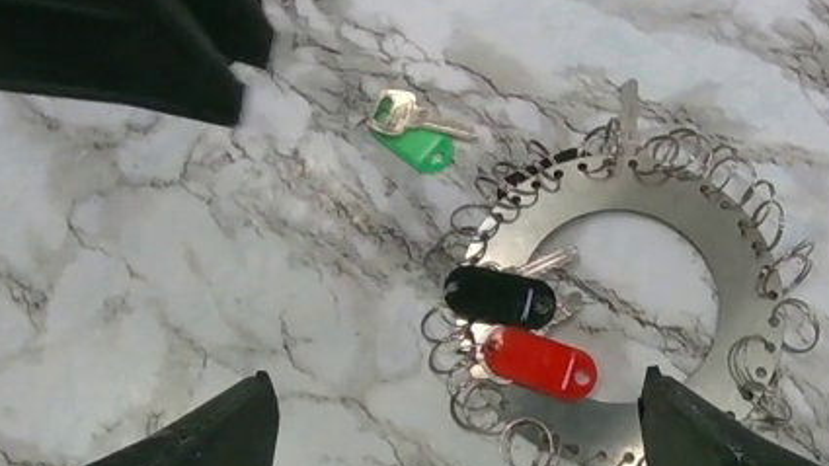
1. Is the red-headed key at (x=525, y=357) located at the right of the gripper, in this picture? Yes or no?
yes
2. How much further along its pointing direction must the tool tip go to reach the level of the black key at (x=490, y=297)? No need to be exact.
around 13cm
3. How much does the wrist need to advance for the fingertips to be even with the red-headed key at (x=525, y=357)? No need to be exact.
around 11cm
